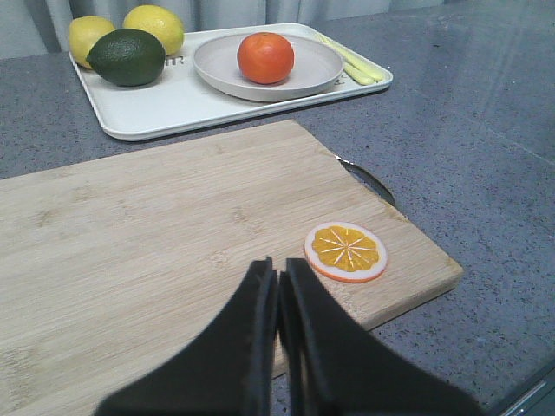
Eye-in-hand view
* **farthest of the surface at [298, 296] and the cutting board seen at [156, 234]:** the cutting board seen at [156, 234]
